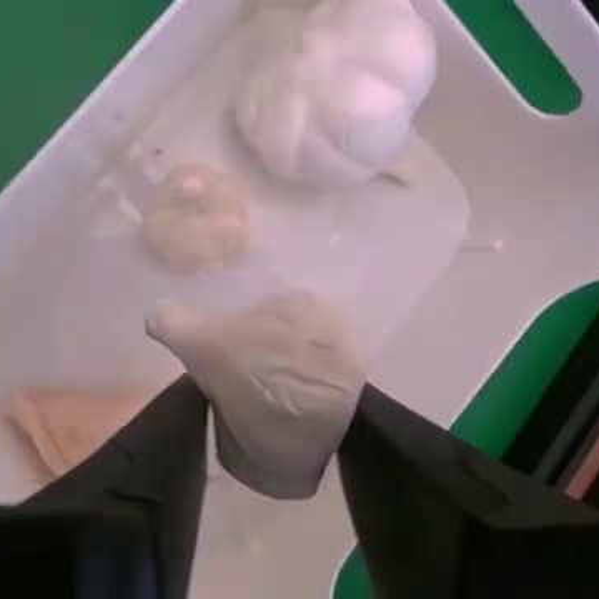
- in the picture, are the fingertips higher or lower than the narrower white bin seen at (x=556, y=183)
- The fingertips are lower in the picture.
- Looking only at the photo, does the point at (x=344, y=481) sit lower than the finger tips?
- Yes.
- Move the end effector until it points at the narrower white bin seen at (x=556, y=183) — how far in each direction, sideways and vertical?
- Correction is 9.5 centimeters to the right and 3.1 centimeters up.
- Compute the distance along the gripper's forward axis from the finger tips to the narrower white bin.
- 7.6 centimeters or so.
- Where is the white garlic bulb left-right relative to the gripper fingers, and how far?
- Just about 0.3 centimeters to the left.
